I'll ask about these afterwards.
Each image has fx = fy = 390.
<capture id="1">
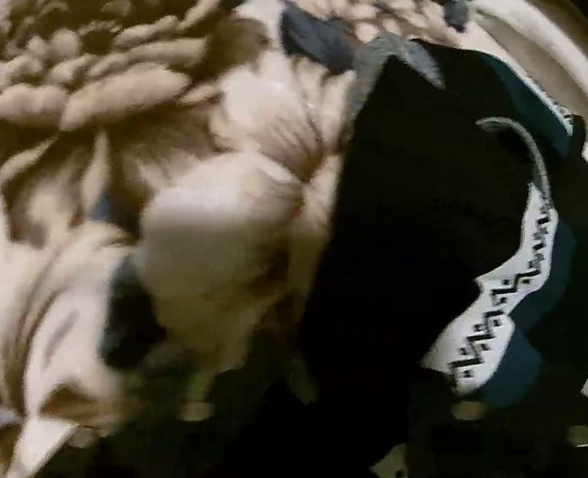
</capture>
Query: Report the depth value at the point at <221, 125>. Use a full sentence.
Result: The point at <221, 125> sits 5.9 in from the camera.
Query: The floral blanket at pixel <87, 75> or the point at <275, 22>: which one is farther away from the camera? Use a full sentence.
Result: Comparing the floral blanket at pixel <87, 75> with the point at <275, 22>, the object at greater depth is the point at <275, 22>.
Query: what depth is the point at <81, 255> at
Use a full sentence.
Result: The distance from the camera to the point at <81, 255> is 4.8 in.
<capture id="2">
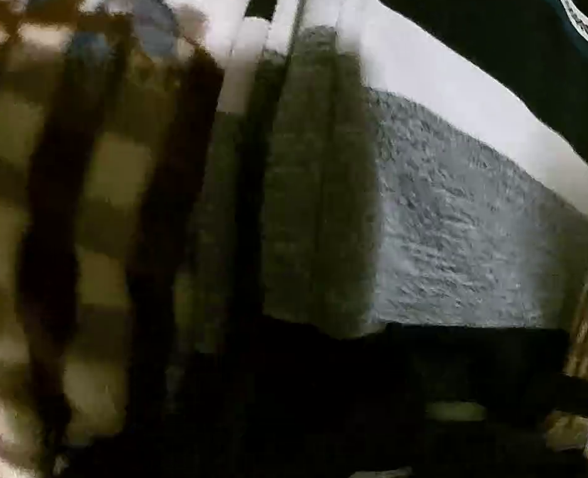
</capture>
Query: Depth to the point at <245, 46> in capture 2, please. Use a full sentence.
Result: The distance between the camera and the point at <245, 46> in capture 2 comes out to 4.0 in.
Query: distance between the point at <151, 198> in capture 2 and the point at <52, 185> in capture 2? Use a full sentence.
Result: Between the point at <151, 198> in capture 2 and the point at <52, 185> in capture 2, the distance is 1.1 in.
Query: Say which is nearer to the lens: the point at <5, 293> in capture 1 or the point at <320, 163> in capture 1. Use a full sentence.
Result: Of the point at <5, 293> in capture 1 and the point at <320, 163> in capture 1, the camera is closer to the point at <5, 293> in capture 1.
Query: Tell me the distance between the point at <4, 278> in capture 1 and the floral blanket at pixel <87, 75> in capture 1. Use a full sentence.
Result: The distance of the point at <4, 278> in capture 1 from the floral blanket at pixel <87, 75> in capture 1 is about 3.4 in.
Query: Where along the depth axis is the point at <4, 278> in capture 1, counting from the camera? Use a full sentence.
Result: The image puts the point at <4, 278> in capture 1 at a depth of 4.4 in.
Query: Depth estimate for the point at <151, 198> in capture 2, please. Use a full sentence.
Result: The camera sees the point at <151, 198> in capture 2 at a depth of 3.9 in.
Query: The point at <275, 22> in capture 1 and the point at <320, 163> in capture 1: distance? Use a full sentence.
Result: The Euclidean distance from the point at <275, 22> in capture 1 to the point at <320, 163> in capture 1 measures 3.0 in.
